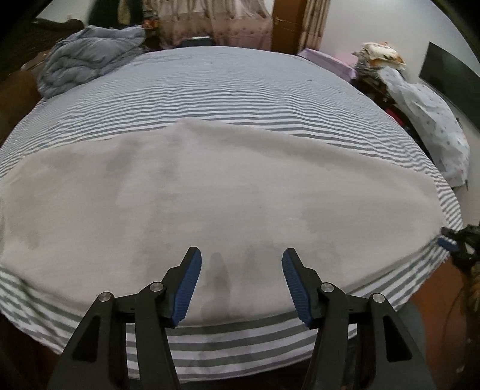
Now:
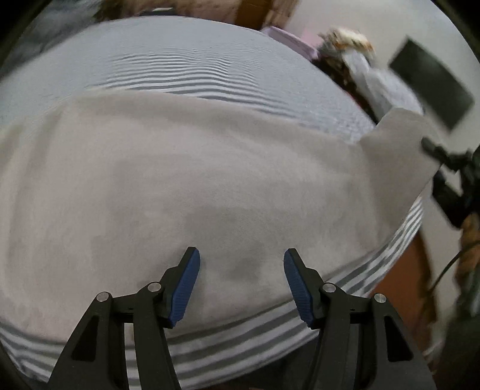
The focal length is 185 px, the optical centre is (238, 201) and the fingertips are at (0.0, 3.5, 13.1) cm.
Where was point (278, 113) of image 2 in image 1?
[348, 146]
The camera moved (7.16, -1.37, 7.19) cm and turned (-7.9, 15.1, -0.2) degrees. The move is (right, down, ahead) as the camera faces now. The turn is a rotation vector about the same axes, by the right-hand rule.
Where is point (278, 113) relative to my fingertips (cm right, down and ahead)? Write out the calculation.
Same point in image 1: (348, 146)
Lens distortion: too large to triangulate
Depth by eye ~ 26.4 cm
Right of the camera ~ 6.4 cm
Down from the camera ~ -13.9 cm
From the fingertips = (right, down, depth) - fingertips = (6.4, -13.9, 26.4) - (0.0, 3.5, 13.1) = (6.4, -17.4, 13.3) cm
Between the fingers? no
